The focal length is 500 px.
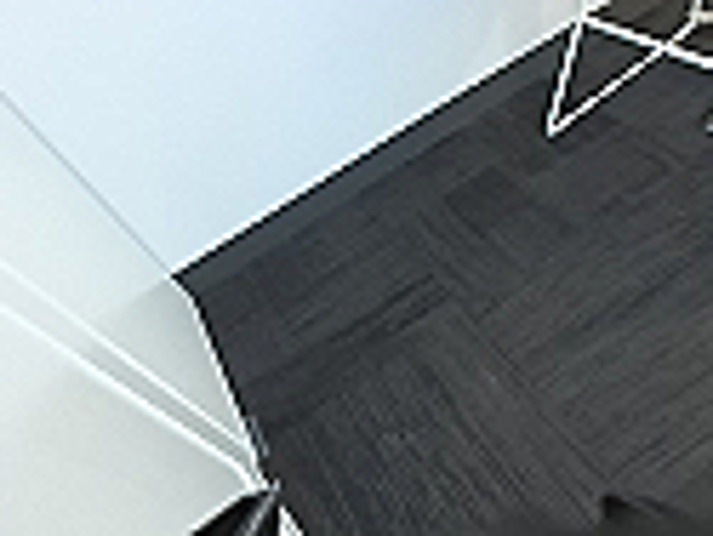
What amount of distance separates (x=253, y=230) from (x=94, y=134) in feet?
1.445

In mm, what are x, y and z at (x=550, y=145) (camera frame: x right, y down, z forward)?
(523, -331, 1342)

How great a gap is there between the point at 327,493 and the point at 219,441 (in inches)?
9.02

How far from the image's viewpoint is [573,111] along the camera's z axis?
4.589 ft

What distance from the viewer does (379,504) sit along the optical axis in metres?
0.910

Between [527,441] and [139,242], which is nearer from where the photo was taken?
[527,441]

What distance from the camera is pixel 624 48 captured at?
150.8cm

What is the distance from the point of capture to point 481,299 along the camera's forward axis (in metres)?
1.108

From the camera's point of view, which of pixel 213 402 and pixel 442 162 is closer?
pixel 213 402

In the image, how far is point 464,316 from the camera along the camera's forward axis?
109.5 cm

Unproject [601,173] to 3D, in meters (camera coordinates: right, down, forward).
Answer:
(0.610, -0.234, 1.237)

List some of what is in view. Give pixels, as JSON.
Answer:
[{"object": "white panel", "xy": [19, 356]}]

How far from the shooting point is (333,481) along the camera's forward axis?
95.6 centimetres

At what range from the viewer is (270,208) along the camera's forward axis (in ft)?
4.438

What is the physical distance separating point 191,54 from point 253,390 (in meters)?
0.739

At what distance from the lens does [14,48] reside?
2.982 feet

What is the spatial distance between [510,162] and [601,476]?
81.2 cm
